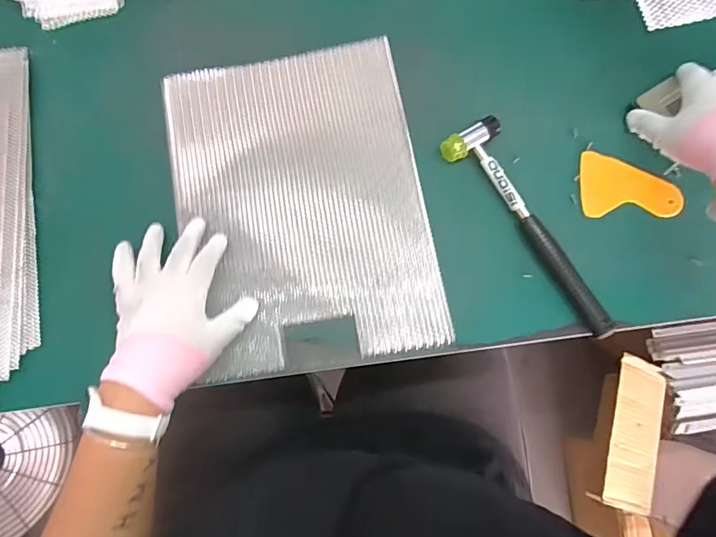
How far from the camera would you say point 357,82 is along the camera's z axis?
50.3 cm

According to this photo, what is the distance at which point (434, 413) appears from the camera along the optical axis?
562 millimetres

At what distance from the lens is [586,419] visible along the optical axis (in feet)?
3.630

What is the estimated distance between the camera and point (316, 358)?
0.453 m

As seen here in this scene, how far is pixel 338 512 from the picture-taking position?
0.958 ft

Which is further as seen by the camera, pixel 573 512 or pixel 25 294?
pixel 573 512

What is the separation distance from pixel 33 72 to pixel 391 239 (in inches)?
16.99

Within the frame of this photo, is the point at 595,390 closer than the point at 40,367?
No

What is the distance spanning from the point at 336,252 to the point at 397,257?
62mm

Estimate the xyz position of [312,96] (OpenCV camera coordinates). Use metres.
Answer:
(-0.051, -0.188, 0.504)

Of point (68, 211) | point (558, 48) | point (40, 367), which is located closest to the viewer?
point (40, 367)

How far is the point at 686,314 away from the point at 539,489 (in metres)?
0.826

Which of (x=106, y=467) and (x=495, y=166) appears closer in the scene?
(x=106, y=467)

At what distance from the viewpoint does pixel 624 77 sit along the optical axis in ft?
1.780

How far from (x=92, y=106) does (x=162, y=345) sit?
0.317 m

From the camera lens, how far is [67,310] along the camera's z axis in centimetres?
45.8

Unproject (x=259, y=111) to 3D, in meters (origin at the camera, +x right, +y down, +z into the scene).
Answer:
(-0.109, -0.171, 0.498)

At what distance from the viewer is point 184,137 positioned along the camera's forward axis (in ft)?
1.566

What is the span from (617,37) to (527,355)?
84.2cm

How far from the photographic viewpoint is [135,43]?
519 millimetres

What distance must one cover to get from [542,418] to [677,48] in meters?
0.909

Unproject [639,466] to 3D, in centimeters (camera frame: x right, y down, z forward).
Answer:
(43.2, 30.6, 77.1)

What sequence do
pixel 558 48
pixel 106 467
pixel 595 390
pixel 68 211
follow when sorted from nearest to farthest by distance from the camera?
pixel 106 467 < pixel 68 211 < pixel 558 48 < pixel 595 390
